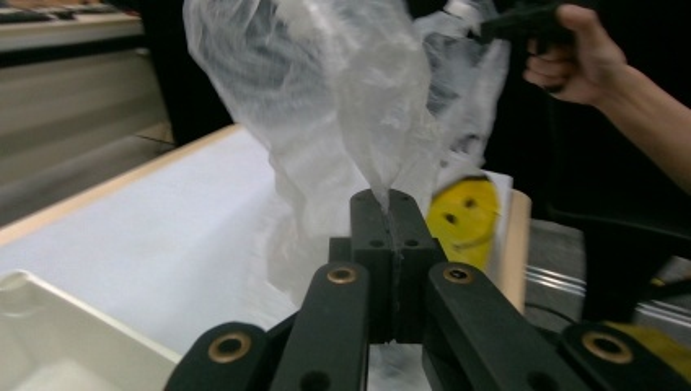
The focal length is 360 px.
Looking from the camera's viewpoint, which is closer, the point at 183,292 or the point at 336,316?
the point at 336,316

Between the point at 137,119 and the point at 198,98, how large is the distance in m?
0.49

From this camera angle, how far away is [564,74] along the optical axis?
39.1 cm

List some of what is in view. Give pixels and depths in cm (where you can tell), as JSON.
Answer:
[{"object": "bag", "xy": [326, 82]}, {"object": "tray", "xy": [49, 342], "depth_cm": 26.3}]

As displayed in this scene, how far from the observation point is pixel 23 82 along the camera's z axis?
123.9 centimetres

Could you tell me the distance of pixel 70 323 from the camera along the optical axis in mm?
240

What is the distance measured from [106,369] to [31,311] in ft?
0.22

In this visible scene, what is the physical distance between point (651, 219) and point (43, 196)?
1857 mm

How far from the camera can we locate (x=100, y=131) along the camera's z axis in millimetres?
1513

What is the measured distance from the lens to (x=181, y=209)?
18.08 inches

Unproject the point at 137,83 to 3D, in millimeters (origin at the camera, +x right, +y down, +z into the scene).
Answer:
(-951, -512, 1605)

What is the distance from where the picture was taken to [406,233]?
0.09 m

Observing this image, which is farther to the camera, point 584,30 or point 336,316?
point 584,30

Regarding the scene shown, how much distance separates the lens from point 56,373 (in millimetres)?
265

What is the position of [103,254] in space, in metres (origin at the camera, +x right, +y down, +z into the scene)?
(-0.262, 0.064, 0.380)

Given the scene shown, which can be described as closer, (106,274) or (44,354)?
(44,354)

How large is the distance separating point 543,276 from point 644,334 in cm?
107.3

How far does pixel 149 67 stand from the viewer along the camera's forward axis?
1.64m
